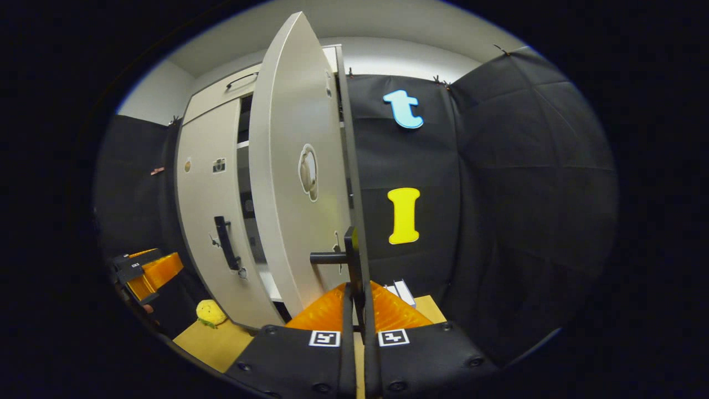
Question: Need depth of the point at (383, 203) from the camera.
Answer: 81.3 cm.

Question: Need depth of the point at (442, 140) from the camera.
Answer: 82.0 cm.

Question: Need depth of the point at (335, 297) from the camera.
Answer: 10.9 cm.

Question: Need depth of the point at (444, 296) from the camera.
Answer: 89.0 cm.

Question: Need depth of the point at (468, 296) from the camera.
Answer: 75.6 cm.

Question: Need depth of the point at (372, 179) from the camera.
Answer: 80.3 cm.

